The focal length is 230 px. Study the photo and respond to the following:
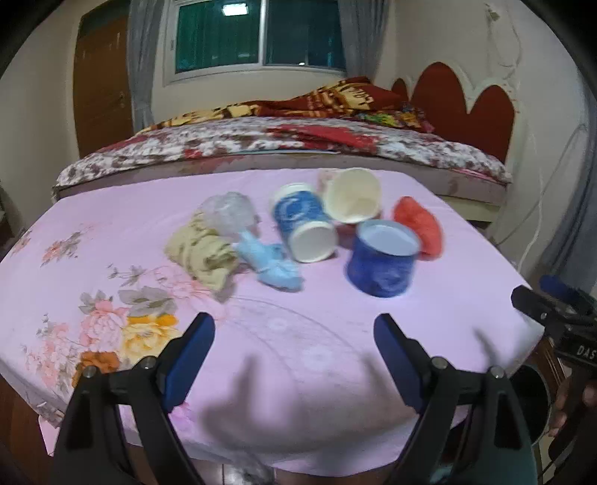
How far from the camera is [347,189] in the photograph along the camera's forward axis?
0.259 metres

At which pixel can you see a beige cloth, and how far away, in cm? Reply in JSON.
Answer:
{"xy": [203, 253], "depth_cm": 21.0}

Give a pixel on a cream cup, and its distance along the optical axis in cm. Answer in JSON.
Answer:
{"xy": [352, 201], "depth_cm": 25.4}

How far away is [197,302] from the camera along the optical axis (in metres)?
0.212

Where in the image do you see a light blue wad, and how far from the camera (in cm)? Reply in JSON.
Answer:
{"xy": [270, 264], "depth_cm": 22.3}

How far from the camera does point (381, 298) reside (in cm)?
22.2

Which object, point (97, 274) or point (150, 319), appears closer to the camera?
point (150, 319)

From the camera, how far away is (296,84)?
5.247 ft

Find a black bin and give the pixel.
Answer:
(530, 395)

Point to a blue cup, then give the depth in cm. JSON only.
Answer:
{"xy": [304, 227], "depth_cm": 23.3}

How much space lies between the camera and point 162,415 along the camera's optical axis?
0.043 metres

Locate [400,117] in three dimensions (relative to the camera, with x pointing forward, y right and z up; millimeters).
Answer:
(1161, 705, 885)

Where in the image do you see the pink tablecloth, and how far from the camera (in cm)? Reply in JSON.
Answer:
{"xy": [112, 231], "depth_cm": 31.1}

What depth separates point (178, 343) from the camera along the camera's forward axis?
0.076 metres

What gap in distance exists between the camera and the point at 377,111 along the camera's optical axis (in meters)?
1.178

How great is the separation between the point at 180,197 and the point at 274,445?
437 millimetres

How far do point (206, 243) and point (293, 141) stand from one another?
1.526 feet

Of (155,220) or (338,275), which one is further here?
(155,220)

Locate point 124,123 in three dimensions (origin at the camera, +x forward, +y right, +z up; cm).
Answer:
(144.3, -156.3, 122.5)

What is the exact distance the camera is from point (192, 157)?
0.540 meters

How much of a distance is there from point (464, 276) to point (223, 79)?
7.075 ft

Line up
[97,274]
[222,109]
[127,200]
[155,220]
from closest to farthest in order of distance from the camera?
[97,274] < [155,220] < [127,200] < [222,109]

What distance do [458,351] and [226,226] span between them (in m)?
0.297
